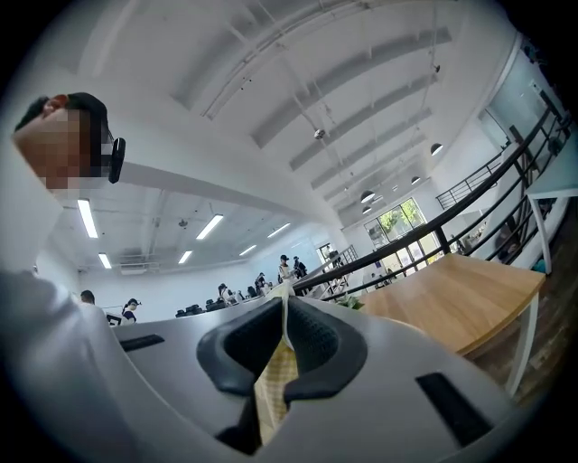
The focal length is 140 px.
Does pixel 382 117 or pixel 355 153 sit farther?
pixel 355 153

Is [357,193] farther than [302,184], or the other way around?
[357,193]

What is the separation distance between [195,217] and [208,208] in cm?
54.5

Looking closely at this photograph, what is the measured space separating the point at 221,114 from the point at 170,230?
374.1cm

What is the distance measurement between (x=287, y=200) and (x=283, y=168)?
131.3 centimetres

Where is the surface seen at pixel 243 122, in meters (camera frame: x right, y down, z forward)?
(-0.767, -1.906, 2.018)

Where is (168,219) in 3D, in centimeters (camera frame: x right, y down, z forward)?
(-331.7, -28.5, 314.4)

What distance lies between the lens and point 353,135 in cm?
330.6

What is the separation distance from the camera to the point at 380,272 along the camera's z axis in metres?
6.517

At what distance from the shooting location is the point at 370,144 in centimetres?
382.7

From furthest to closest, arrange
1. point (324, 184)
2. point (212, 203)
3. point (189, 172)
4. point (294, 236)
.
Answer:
point (294, 236) → point (324, 184) → point (212, 203) → point (189, 172)

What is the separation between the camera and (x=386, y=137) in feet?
11.466

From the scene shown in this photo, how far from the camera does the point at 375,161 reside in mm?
4595

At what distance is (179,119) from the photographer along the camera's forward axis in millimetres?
1089

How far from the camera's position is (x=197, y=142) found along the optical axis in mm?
1227

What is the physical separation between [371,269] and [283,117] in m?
7.955

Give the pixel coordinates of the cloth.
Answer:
(274, 384)

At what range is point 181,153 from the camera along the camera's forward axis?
99.4 centimetres
